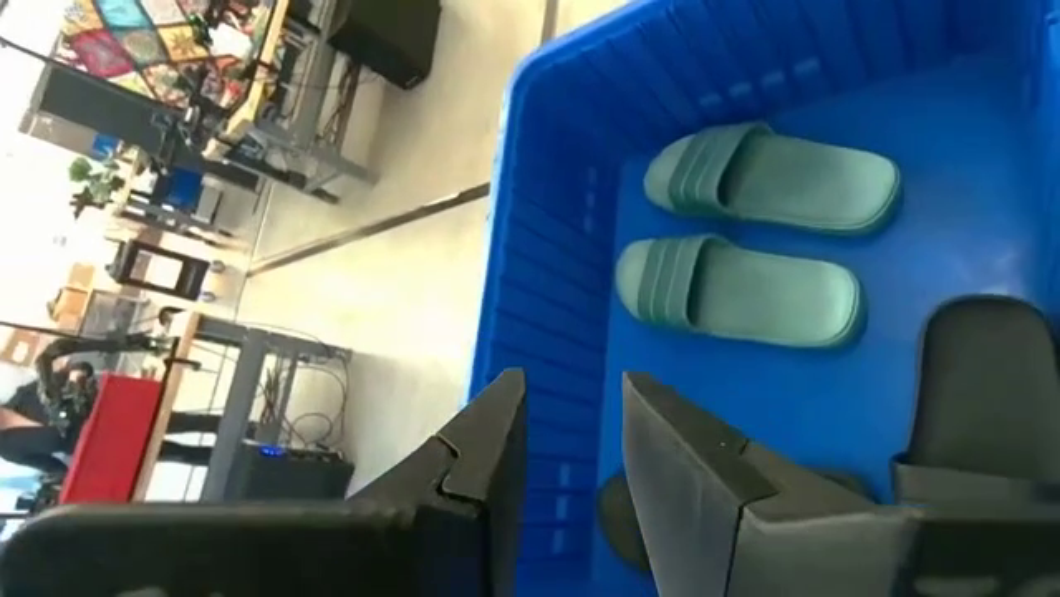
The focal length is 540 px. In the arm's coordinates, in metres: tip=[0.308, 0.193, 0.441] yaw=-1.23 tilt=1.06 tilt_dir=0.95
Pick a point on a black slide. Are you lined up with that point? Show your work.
Black slide: at (984, 445)
Going straight down, the gripper lands at: (981, 510)
Gap right in the image ~ 0.017 m
Gap up in the image ~ 0.044 m
Image right, in the arm's axes = (cos(yaw), sin(yaw)) = (cos(-1.23), sin(-1.23)) = (0.334, -0.942)
Image up, in the arm's axes = (-sin(yaw), cos(yaw)) = (0.942, 0.334)
Move = gap right * image right + gap up * image up = 0.017 * (0.334, -0.942) + 0.044 * (0.942, 0.334) = (0.047, -0.001) m
New position = tip + move = (0.308, 0.193) + (0.047, -0.001) = (0.355, 0.192) m
Distance to move = sqrt(0.047**2 + (-0.001)**2) = 0.047 m
Lined up (within 0.02 m)? 0.047 >= 0.02, so no
